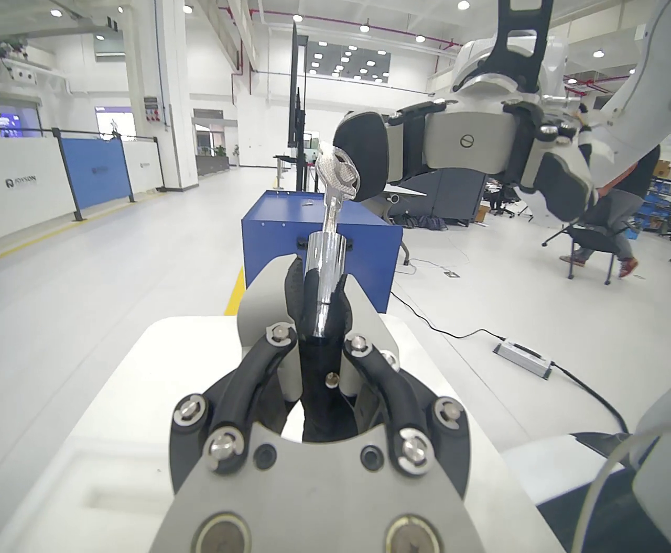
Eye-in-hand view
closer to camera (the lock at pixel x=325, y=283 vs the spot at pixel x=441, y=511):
spot at pixel x=441, y=511
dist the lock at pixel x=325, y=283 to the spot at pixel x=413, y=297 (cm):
210
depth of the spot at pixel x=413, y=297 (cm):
207
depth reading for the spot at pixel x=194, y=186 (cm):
619
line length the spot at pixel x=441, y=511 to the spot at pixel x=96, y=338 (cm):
183
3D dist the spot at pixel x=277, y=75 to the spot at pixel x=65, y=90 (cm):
455
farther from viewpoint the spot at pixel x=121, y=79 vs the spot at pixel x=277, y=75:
spot at pixel x=277, y=75
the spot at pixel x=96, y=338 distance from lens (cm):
133
